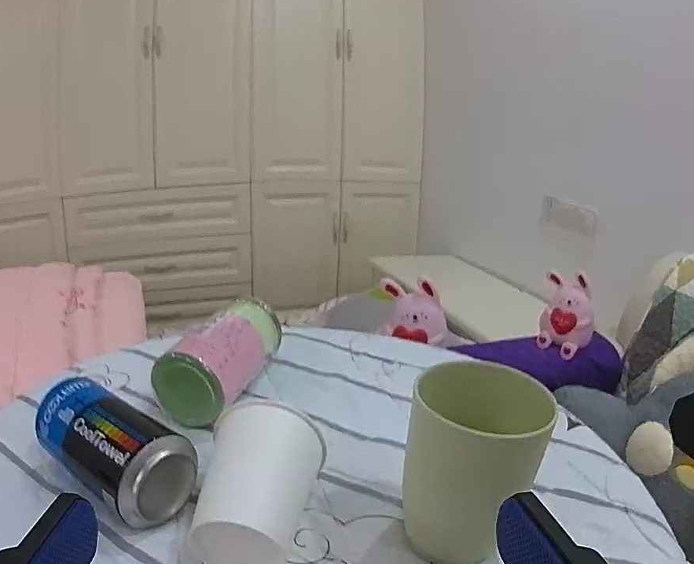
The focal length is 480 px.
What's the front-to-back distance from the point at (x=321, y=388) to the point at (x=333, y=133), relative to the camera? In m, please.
1.62 meters
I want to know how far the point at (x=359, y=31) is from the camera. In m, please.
1.94 meters
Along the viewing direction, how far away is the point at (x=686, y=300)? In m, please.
0.81 meters
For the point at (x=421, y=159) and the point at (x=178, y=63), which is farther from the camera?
The point at (x=421, y=159)
